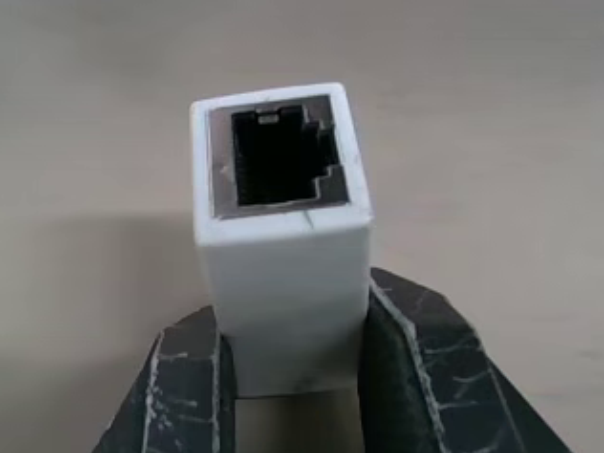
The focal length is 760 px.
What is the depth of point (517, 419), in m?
0.067
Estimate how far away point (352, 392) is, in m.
0.099
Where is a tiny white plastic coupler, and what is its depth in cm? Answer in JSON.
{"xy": [280, 222], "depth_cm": 7.7}
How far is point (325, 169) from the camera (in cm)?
8.5
